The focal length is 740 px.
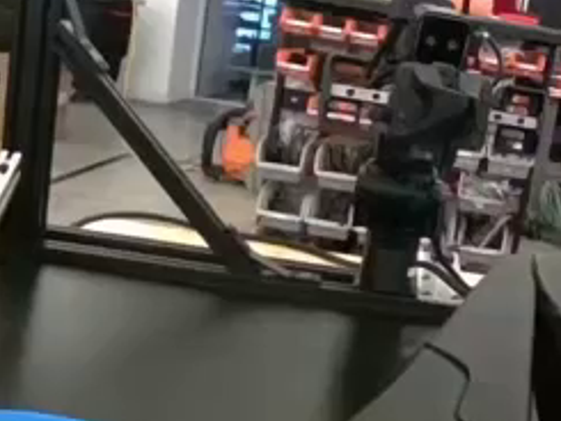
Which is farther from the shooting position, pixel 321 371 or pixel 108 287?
pixel 108 287

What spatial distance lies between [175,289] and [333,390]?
0.735 feet

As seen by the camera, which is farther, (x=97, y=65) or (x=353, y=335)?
(x=97, y=65)

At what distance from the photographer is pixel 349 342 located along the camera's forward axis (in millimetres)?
659

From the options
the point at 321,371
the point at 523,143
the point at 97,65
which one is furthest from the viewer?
the point at 523,143

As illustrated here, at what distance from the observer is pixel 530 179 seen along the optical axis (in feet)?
7.554

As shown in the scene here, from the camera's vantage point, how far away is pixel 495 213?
222.2 cm

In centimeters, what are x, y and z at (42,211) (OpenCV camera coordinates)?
(-22.3, -0.1, 79.3)

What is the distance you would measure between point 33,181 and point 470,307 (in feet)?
2.430

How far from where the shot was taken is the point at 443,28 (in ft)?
1.926

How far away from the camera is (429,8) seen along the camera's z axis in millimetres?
585

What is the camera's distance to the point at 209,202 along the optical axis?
0.767 metres

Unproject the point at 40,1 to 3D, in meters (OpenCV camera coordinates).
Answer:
(-0.214, -0.194, 0.733)

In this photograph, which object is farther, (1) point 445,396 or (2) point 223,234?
(2) point 223,234

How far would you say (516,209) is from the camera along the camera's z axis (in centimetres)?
226.6

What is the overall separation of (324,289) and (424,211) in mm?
125

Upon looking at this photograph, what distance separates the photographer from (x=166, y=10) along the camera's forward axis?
5.402 m

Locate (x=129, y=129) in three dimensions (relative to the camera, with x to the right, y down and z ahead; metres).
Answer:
(-0.137, -0.078, 0.749)

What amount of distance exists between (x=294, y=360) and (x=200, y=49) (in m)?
4.958

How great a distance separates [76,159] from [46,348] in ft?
11.443

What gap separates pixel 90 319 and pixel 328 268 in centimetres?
24.3

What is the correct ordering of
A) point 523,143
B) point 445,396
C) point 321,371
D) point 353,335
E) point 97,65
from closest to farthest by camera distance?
point 445,396, point 321,371, point 353,335, point 97,65, point 523,143

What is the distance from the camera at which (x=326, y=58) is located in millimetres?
2323
